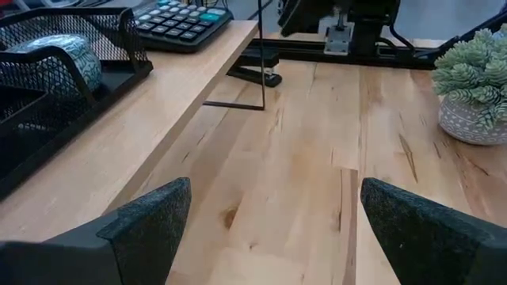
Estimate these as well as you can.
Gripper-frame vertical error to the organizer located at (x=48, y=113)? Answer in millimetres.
Move the gripper 20mm up.
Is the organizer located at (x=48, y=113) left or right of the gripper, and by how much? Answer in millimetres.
It's 138mm left.
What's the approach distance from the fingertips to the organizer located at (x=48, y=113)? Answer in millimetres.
About 56mm.
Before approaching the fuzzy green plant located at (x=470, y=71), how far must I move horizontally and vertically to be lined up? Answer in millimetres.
The offset is 270mm right and 32mm up.
